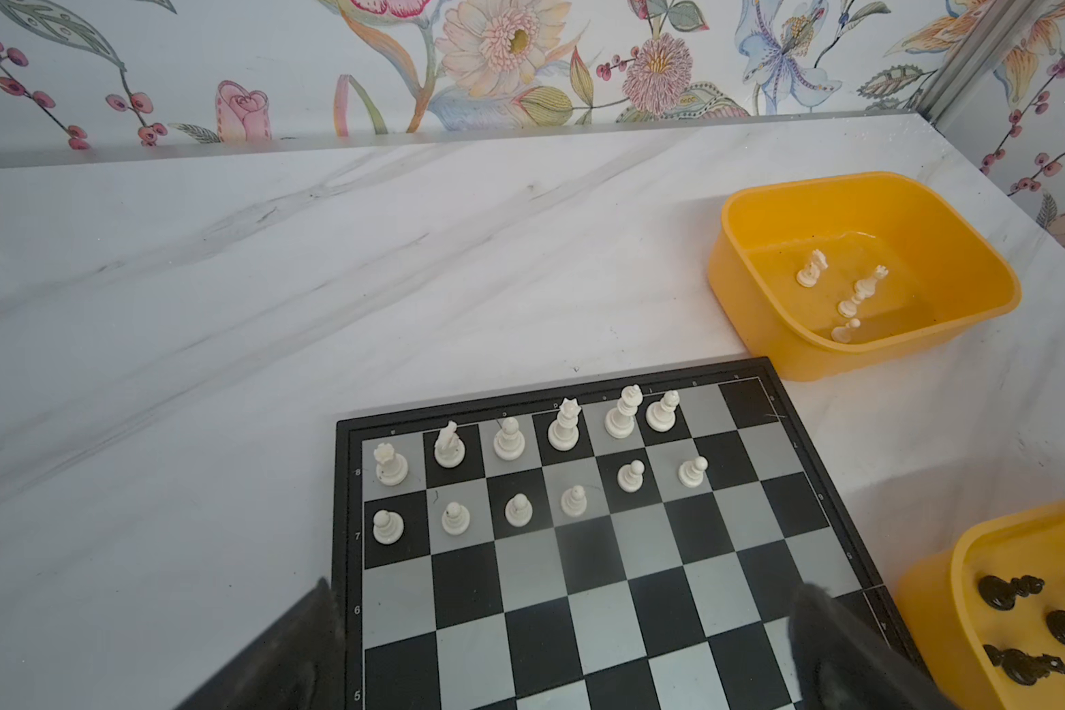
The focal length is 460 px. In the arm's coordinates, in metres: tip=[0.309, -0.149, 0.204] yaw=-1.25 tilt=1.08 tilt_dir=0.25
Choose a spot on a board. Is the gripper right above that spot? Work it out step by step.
Board: at (588, 642)
Spot straight below the gripper: (516, 662)
Offset right in the picture ≈ 0.037 m
Offset up in the picture ≈ 0.008 m
Picture right, in the arm's axes = (cos(yaw), sin(yaw)) = (cos(-1.25), sin(-1.25)) = (0.315, -0.949)
Picture up, in the arm's axes = (-sin(yaw), cos(yaw)) = (0.949, 0.315)
Move = offset right × picture right + offset up × picture up = 0.037 × (0.315, -0.949) + 0.008 × (0.949, 0.315) = (0.019, -0.033) m
New position = tip + move = (0.309, -0.149) + (0.019, -0.033) = (0.328, -0.182) m
Length of the move = √(0.019² + (-0.033)²) = 0.038 m
Lined up (within 0.02 m)? 0.038 ≥ 0.02, so no
